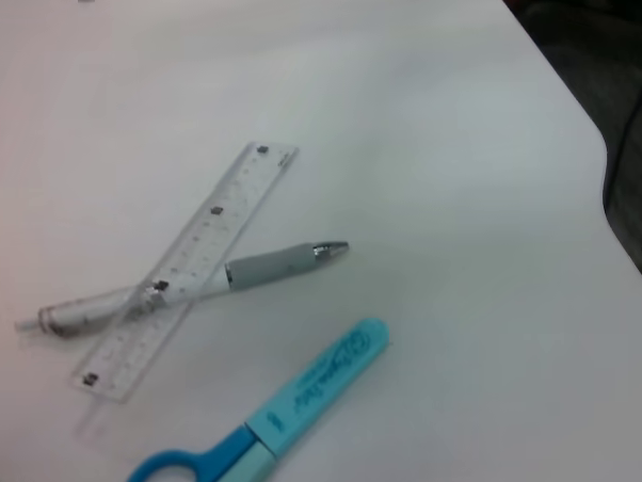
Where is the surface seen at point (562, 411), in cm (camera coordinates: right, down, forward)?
(9.0, 6.4, 24.6)

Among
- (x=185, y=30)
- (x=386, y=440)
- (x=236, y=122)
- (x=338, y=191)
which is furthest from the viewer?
(x=185, y=30)

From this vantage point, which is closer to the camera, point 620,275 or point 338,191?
point 620,275

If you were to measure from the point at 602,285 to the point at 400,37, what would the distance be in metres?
0.200

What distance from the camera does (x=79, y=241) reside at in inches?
12.73

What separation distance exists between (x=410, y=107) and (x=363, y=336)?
0.493 ft

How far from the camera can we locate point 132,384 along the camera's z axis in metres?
0.270

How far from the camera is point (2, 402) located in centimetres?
27.2

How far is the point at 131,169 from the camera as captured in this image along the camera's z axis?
0.351 m

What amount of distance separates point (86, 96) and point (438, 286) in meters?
0.246

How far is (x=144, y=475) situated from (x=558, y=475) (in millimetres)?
150

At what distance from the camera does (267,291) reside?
0.293 m

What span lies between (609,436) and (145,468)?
6.72 inches

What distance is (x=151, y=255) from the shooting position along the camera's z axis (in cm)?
31.3

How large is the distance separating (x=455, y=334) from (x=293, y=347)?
0.068 metres

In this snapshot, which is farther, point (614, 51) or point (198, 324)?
point (614, 51)

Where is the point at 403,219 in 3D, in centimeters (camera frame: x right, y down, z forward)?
(4.0, -1.0, 31.2)

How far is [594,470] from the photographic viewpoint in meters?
0.231

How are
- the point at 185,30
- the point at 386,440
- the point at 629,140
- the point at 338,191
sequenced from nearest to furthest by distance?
the point at 386,440
the point at 338,191
the point at 185,30
the point at 629,140

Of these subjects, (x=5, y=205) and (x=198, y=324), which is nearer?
(x=198, y=324)

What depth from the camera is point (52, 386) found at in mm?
273

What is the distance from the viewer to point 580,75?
1.583 m

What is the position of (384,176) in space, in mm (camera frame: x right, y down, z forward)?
(32, -33, 330)
